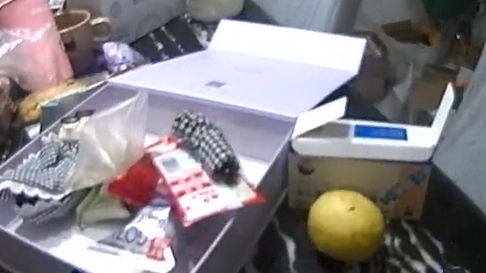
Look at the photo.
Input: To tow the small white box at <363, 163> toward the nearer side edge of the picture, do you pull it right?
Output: yes
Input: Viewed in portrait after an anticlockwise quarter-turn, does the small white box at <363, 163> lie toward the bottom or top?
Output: top
